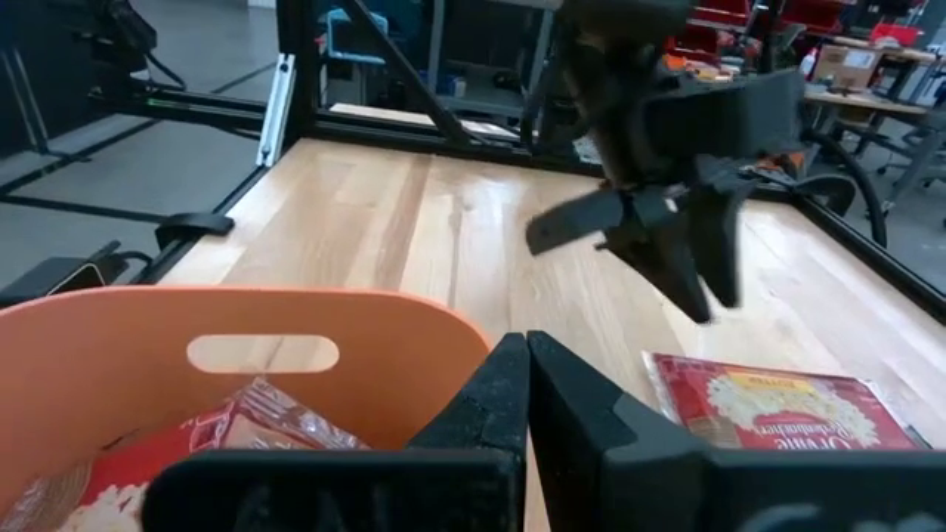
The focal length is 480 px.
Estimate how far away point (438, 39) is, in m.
2.46
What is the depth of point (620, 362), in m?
0.36
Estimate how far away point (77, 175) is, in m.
2.16
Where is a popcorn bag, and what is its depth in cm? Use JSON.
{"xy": [747, 407], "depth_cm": 33.1}
